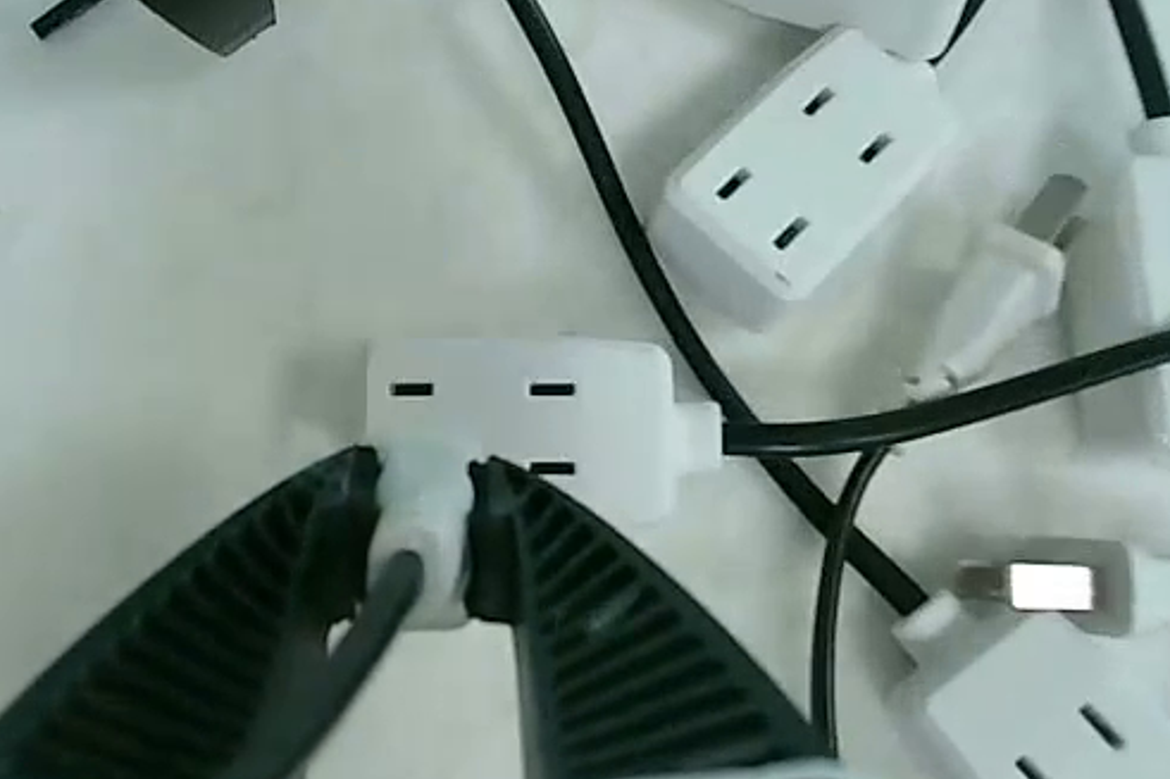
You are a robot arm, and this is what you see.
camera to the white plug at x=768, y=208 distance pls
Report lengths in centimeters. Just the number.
17.2
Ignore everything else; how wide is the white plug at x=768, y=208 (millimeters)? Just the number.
28
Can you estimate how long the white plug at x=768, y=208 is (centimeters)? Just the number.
5.2
